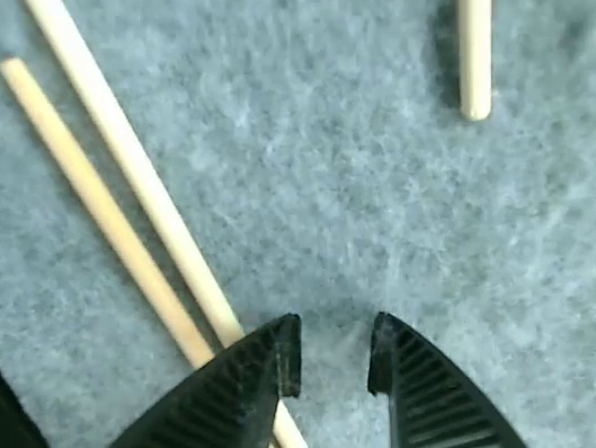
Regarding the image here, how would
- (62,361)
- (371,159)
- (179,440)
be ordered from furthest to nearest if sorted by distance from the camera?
(62,361)
(371,159)
(179,440)

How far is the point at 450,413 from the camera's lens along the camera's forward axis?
8.8 cm

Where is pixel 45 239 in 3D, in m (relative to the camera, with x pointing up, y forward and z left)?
(-0.004, 0.121, 0.057)

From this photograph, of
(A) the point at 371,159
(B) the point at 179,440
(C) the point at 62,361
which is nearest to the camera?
(B) the point at 179,440

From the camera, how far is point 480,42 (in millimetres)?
95

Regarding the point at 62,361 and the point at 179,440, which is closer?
the point at 179,440

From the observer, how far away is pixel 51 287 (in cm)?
12.5

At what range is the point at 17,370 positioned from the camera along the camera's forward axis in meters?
0.135

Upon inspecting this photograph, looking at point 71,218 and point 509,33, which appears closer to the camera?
point 509,33

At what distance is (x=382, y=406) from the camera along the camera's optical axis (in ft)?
0.435

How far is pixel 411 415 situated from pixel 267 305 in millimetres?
47

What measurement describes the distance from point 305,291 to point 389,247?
0.89 inches

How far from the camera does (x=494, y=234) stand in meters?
0.112

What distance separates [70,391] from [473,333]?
10.4cm

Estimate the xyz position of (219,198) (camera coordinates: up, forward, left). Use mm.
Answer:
(6, 114, 17)

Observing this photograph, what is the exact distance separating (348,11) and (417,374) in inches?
2.82

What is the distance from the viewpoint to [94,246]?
120 mm

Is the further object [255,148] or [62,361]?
[62,361]

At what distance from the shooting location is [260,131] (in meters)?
0.107

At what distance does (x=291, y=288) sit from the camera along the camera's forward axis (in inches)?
4.77

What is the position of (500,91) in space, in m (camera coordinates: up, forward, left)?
(0.027, 0.101, -0.041)

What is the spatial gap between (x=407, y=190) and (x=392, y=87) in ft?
0.072

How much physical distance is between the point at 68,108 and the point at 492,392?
120 mm
